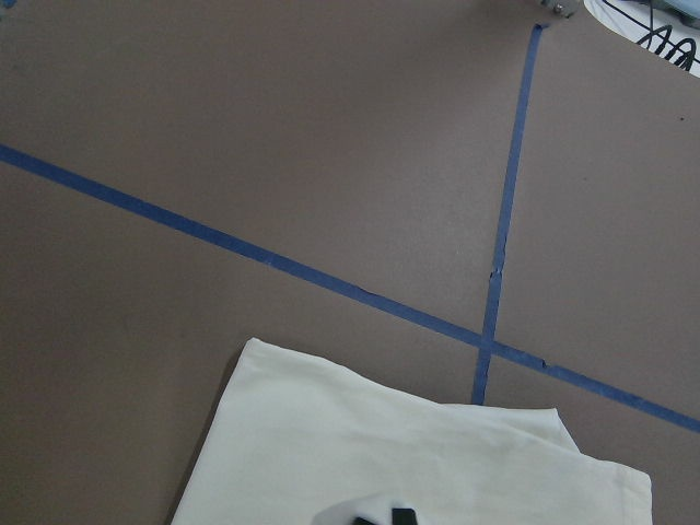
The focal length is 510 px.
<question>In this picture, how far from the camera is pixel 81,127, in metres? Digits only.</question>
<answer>0.335</answer>
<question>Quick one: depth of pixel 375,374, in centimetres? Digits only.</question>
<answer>33.2</answer>
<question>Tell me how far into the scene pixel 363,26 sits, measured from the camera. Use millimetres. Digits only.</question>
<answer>447</answer>
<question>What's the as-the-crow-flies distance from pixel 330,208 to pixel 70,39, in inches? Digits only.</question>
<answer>8.6</answer>
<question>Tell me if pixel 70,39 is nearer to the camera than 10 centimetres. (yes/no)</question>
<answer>No</answer>
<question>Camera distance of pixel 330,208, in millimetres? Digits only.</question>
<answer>369</answer>
